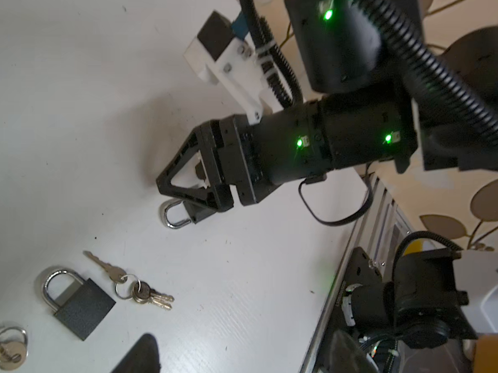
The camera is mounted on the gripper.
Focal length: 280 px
If you measured the small black padlock at 88,306 with a tape, what would you get along its longest side?
a. 0.10 meters
b. 0.05 meters
b
depth of the small black padlock at 88,306
a. 0.21 meters
b. 0.34 meters
a
What distance is the thin silver key at 146,295 from the camera at?
a. 0.11 meters
b. 0.24 meters
b
